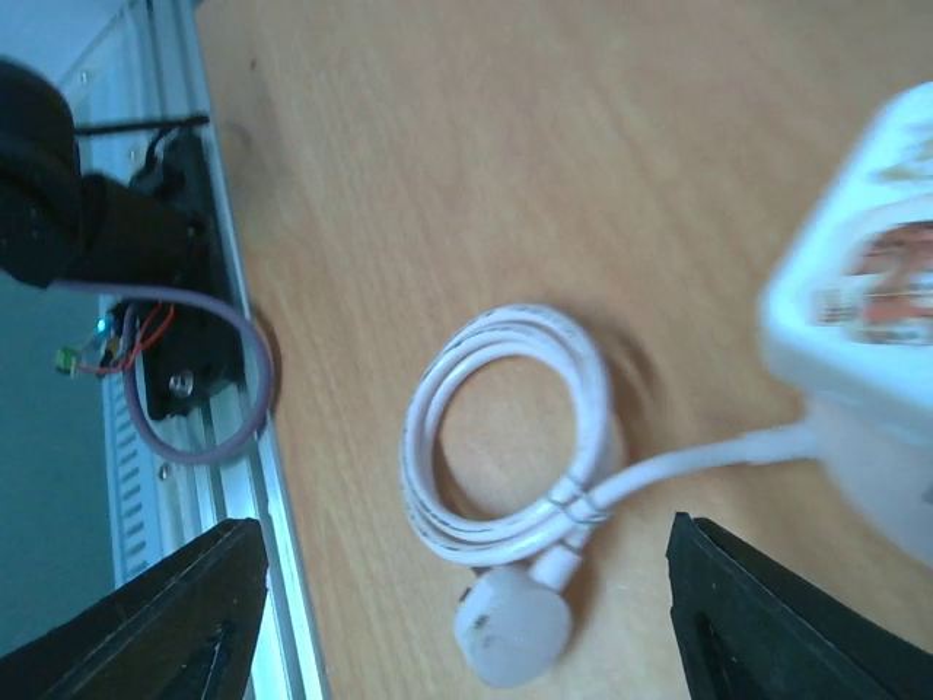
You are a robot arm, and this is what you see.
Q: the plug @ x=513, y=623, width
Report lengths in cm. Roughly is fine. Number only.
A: 4
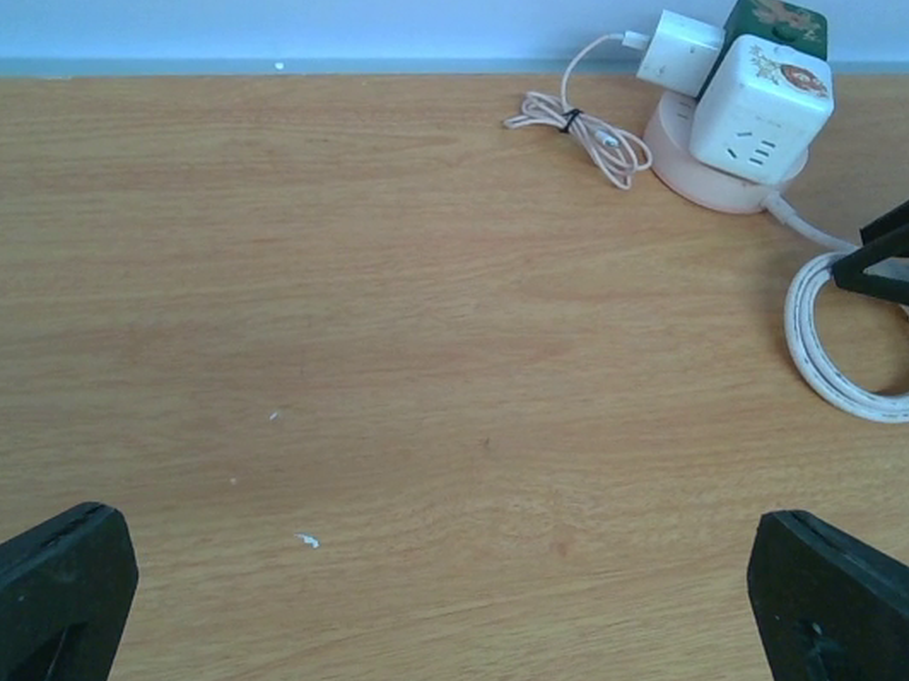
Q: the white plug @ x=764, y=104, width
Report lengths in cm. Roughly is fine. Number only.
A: 6
